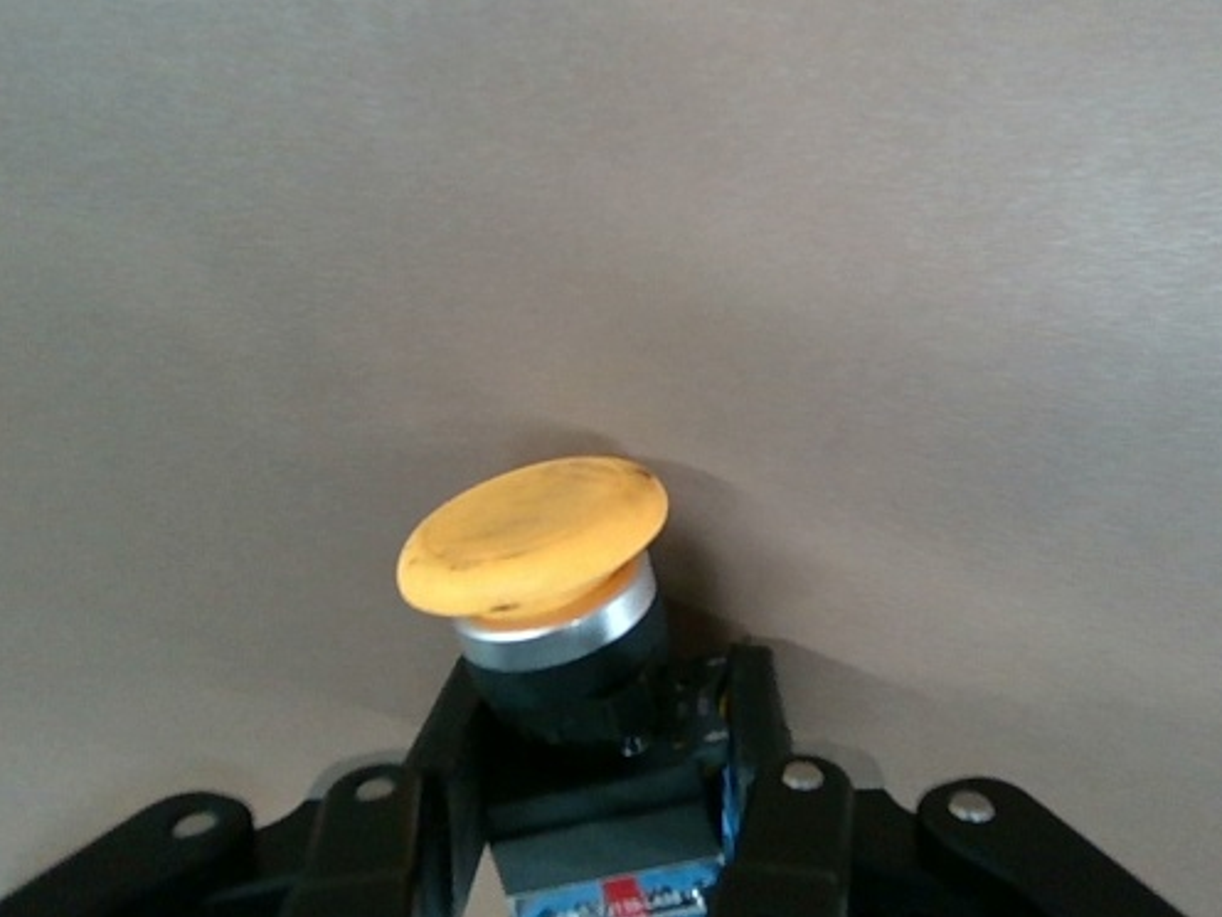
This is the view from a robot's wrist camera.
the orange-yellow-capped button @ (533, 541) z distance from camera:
0.12m
